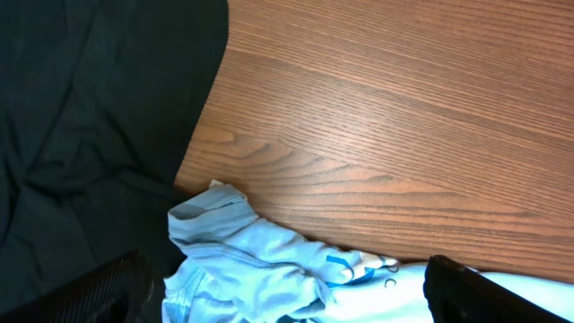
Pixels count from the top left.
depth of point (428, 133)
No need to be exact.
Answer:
Around 13 in.
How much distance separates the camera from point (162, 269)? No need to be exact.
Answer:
Around 13 in.
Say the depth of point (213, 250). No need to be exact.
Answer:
Around 12 in.
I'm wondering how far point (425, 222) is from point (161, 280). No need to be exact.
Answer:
Around 12 in.
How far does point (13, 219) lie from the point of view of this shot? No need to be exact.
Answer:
Around 12 in.
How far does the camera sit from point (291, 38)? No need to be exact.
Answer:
Around 12 in.
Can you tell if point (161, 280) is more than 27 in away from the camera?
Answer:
No.
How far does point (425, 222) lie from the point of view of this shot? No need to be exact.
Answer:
Around 14 in.
